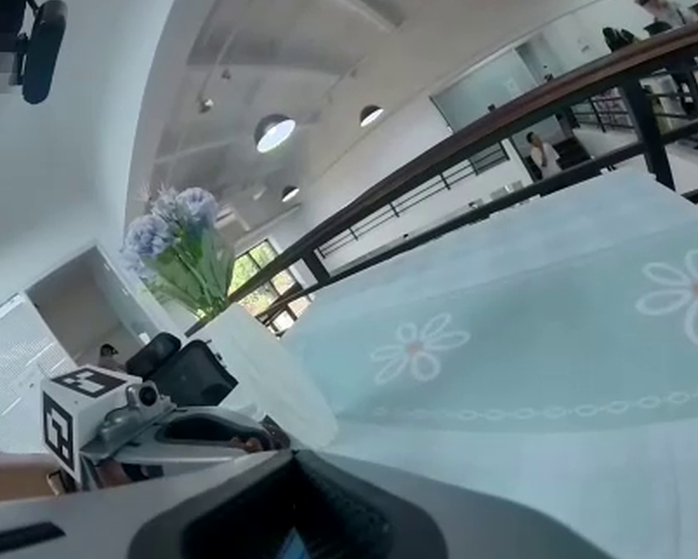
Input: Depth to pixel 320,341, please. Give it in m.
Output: approx. 0.627 m
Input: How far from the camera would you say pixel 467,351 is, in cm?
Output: approx. 32.6 cm
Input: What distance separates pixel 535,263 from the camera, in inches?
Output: approx. 15.8 in
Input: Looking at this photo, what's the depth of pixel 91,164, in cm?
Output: approx. 165.2 cm
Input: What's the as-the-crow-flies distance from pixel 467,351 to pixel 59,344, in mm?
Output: approx. 3028 mm
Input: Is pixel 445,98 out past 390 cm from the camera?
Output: yep
